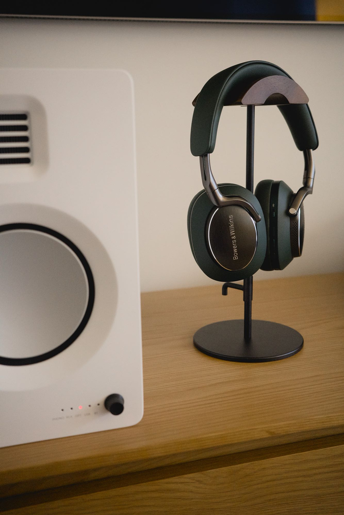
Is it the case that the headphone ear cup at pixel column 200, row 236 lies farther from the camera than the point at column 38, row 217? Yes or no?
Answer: Yes
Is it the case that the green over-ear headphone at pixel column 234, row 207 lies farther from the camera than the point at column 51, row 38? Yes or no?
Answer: No
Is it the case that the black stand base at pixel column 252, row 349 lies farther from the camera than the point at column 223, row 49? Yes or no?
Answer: No
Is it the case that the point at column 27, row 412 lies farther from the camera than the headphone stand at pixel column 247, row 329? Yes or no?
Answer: No
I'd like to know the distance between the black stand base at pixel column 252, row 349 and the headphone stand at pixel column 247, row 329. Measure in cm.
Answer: 2.9
